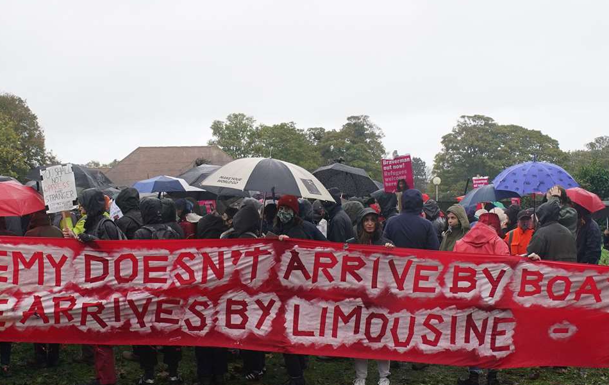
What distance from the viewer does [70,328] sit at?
7128 mm

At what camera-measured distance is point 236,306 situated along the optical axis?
7260 mm

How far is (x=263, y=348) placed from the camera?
23.7 ft

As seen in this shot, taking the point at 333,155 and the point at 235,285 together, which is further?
the point at 333,155

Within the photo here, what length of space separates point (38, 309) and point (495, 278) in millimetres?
4638

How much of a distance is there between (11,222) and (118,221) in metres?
2.44

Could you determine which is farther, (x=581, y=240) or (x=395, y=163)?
(x=395, y=163)

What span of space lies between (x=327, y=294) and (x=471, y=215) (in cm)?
975

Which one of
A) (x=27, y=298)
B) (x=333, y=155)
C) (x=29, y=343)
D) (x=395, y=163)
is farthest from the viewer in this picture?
(x=333, y=155)

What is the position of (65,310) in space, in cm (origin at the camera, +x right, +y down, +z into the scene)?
(-242, 120, 713)

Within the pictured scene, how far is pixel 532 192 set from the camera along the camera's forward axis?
11015mm

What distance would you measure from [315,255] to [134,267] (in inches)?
72.2

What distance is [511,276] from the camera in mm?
7527

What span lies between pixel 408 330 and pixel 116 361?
3.52 m

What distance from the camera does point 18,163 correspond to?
1854 inches

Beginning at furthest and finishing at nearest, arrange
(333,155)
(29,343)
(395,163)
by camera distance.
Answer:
1. (333,155)
2. (395,163)
3. (29,343)

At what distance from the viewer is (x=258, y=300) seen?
23.9 feet

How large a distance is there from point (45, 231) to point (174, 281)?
167 centimetres

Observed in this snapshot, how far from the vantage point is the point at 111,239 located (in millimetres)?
7375

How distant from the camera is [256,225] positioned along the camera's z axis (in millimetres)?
7568

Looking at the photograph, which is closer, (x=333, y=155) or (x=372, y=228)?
(x=372, y=228)

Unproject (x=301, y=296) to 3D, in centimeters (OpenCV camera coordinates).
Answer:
(-4, 105, 733)

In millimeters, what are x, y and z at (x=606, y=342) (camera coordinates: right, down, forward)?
(3020, 1513, 7566)
